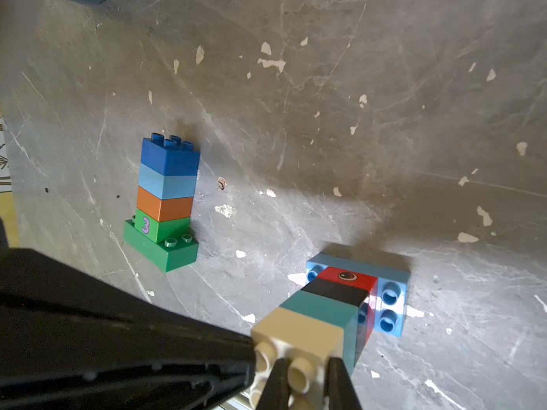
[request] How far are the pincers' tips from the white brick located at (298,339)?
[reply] roughly 1.6 cm
